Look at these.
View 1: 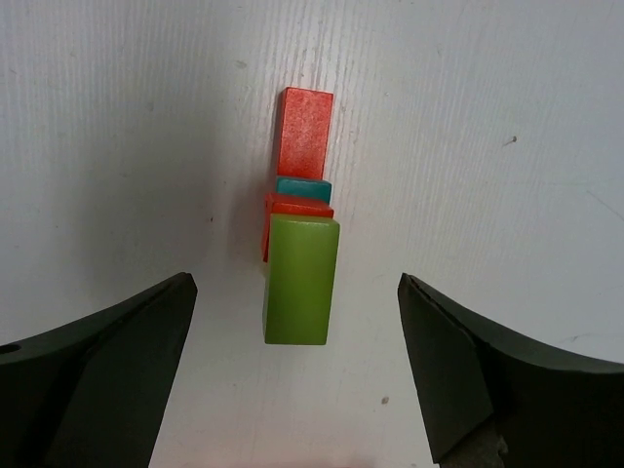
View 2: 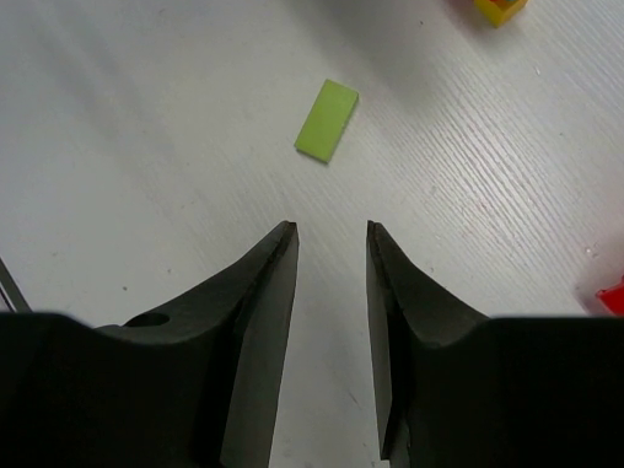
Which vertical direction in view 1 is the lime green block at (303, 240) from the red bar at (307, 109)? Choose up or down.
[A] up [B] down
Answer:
B
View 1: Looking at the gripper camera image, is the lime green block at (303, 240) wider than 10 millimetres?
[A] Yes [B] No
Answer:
A
